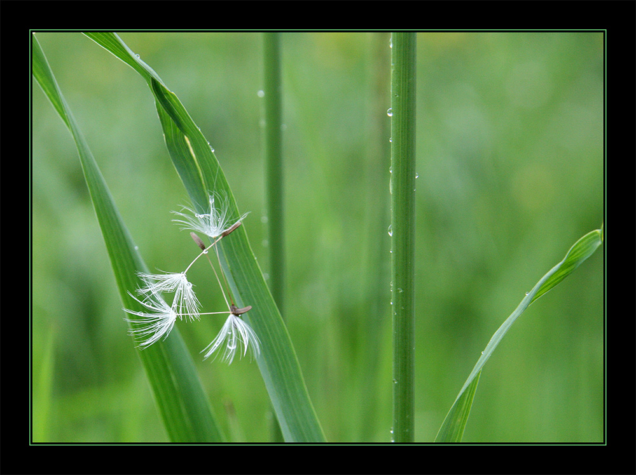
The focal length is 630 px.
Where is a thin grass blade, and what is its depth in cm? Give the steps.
Position in the image: (534, 294)
Edges: (435, 441), (597, 229)
Span in the image = √((597 - 435)² + (441 - 229)²) = 267 px
Real span ≈ 2.8 cm
Depth = focal length × real span / span in the image = 630 × 2.8 / 267 = 6.6 cm
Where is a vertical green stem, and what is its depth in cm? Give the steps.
Position in the image: (403, 235)
Edges: (403, 35), (403, 439)
Span in the image = 439 - 35 = 404 px
Real span ≈ 4.2 cm
Depth = focal length × real span / span in the image = 630 × 4.2 / 404 = 6.5 cm
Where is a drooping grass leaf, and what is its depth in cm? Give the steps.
Position in the image: (127, 261)
Edges: (35, 39), (197, 439)
Span in the image = √((197 - 35)² + (439 - 39)²) = 432 px
Real span ≈ 5.0 cm
Depth = focal length × real span / span in the image = 630 × 5.0 / 432 = 7.3 cm
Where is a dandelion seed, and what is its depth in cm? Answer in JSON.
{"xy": [210, 218], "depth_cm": 6.9}
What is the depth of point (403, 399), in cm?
6.7
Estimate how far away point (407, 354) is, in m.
0.067
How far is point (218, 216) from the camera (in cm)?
7.0
